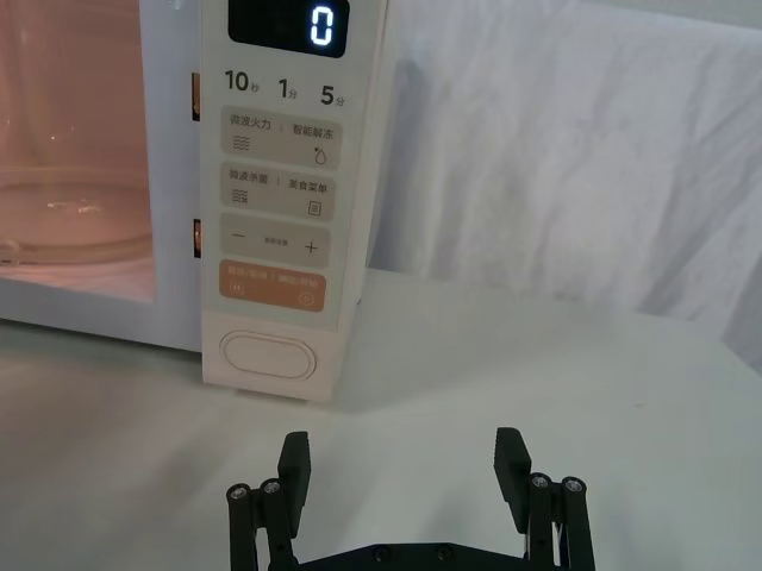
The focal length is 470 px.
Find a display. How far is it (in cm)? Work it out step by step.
Pixel: (305, 26)
Edge pixels: (229, 29), (348, 29)
Apparent size = 348 - 229 = 119 px
Actual size ~ 5.2 cm
Depth = focal length * actual size / apparent size = 470 * 5.2 / 119 = 20.5 cm
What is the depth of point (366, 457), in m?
0.272
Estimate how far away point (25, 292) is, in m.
0.304
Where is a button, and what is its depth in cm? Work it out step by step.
Pixel: (257, 353)
Edge pixels: (221, 347), (316, 365)
Apparent size = sqrt((316 - 221)**2 + (365 - 347)**2) = 97 px
Actual size ~ 5.7 cm
Depth = focal length * actual size / apparent size = 470 * 5.7 / 97 = 27.6 cm
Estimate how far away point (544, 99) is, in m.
0.518
